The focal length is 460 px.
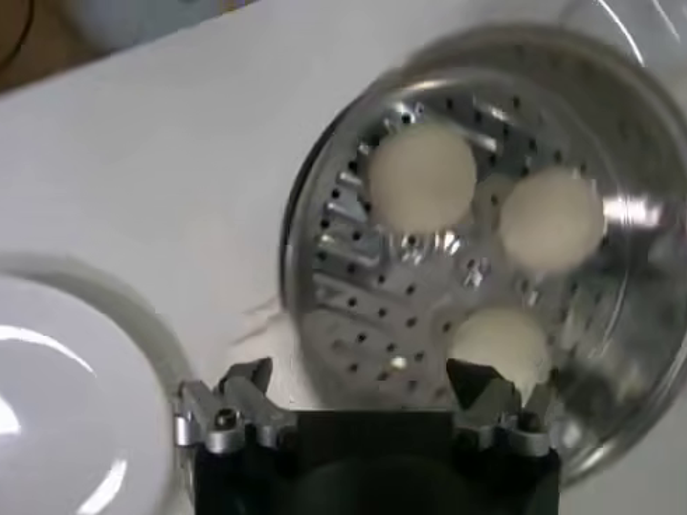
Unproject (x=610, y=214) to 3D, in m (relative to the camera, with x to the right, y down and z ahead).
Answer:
(0.217, -0.035, 0.372)

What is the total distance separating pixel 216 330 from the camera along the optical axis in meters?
0.47

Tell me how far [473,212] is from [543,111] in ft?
0.31

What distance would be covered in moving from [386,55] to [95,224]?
1.096 feet

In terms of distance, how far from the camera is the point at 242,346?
472 millimetres

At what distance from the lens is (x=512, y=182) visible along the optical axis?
1.161 feet

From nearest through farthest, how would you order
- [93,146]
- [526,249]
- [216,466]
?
1. [216,466]
2. [526,249]
3. [93,146]

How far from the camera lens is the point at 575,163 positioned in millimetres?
363

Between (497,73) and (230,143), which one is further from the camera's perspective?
(230,143)

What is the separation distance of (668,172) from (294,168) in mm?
315

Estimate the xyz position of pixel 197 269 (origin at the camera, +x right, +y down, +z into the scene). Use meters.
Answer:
(-0.145, 0.012, 0.456)

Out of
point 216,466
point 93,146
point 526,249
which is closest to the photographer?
point 216,466

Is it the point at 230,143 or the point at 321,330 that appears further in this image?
the point at 230,143

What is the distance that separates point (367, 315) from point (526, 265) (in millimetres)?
126

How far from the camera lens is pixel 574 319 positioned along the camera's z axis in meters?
0.37

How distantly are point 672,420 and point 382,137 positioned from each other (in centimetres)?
50.7

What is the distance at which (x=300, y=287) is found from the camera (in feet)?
1.08

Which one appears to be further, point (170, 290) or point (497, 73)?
point (170, 290)

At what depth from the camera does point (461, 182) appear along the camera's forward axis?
298mm

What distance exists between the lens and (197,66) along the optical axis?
0.44 metres

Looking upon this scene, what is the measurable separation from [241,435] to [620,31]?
601 millimetres

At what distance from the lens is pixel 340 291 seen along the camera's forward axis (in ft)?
1.11

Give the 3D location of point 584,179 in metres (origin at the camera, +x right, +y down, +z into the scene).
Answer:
(0.174, -0.056, 0.331)
